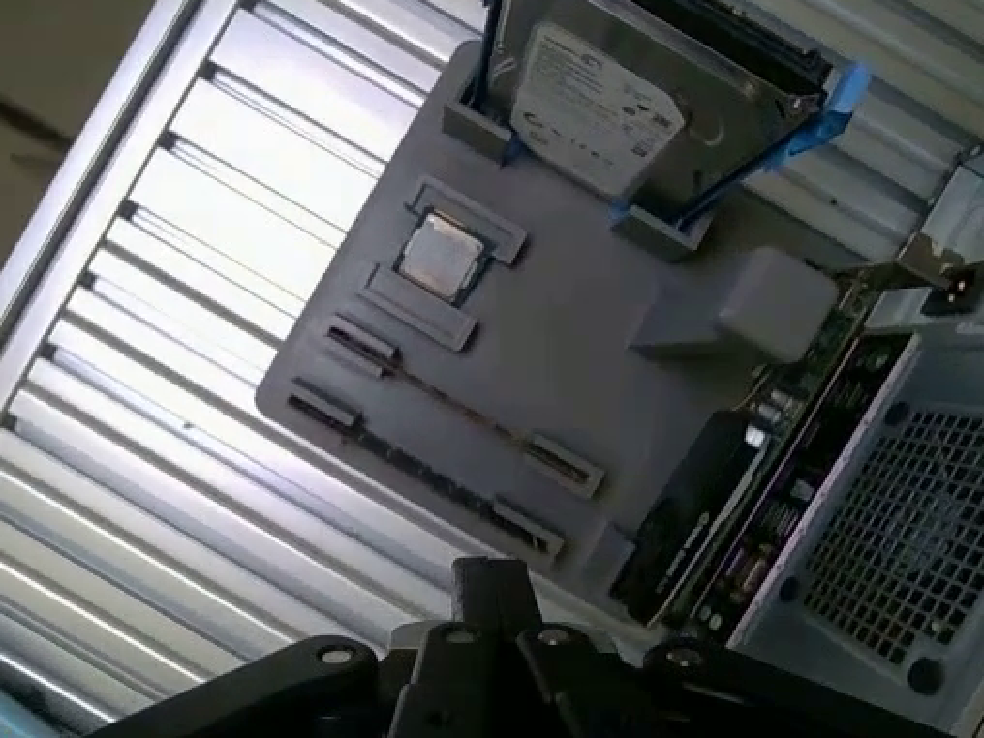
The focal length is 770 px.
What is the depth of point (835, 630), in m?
0.26
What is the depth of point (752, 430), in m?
0.29
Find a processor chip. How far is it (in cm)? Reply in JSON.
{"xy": [440, 258], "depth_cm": 35.6}
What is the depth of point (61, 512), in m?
0.37
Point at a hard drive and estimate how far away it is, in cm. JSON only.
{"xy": [647, 90], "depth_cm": 24.9}
